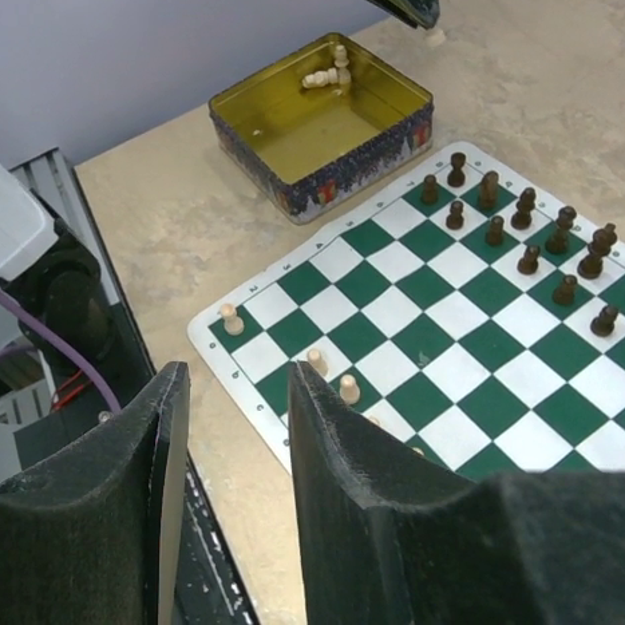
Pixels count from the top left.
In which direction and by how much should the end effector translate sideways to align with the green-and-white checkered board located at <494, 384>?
Right: 19 cm
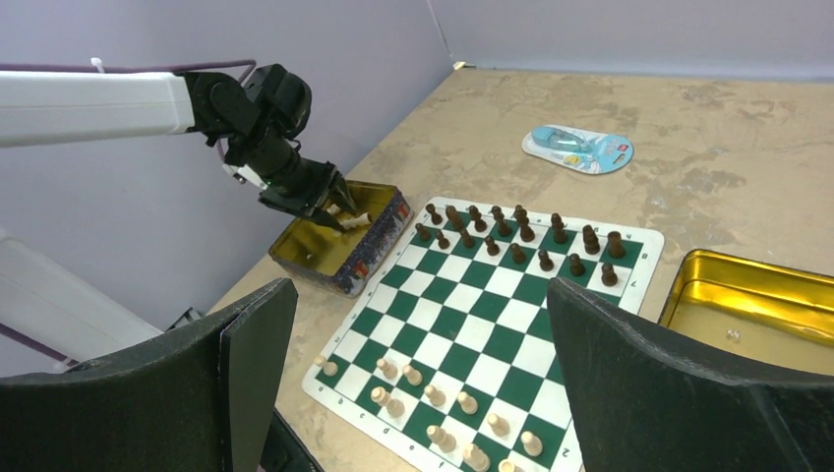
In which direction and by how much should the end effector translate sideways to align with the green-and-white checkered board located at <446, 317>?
Right: 3 cm
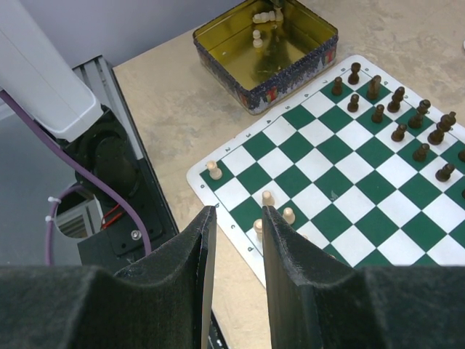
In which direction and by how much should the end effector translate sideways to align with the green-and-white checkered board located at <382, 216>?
Right: 17 cm
